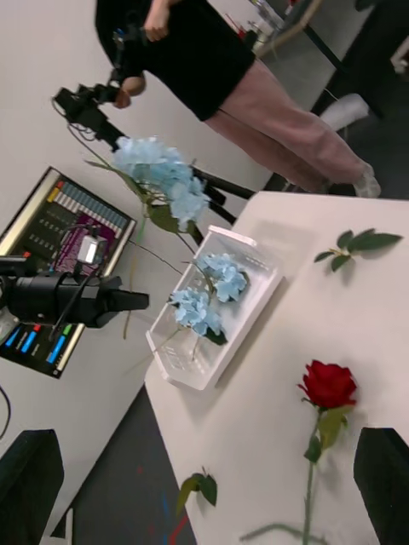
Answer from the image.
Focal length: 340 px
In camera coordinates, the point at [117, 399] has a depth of 2.8 m.
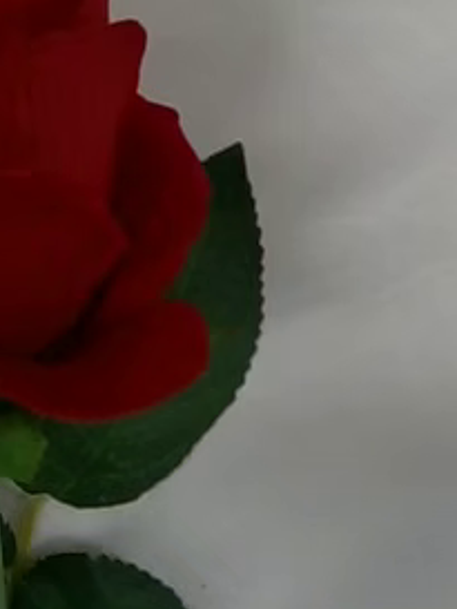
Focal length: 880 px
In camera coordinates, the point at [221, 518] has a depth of 0.2 m.
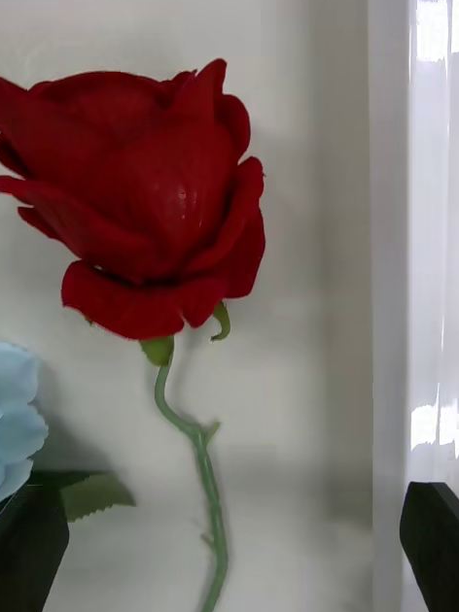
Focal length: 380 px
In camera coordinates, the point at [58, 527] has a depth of 0.1 m.
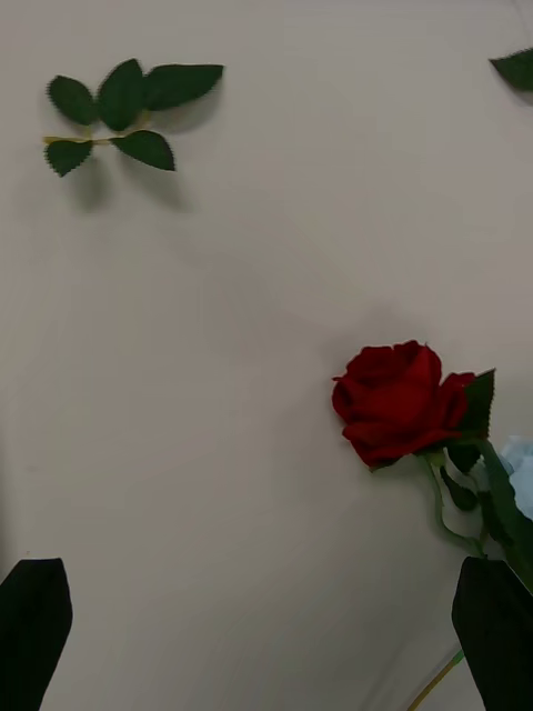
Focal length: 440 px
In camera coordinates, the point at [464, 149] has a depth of 0.4 m.
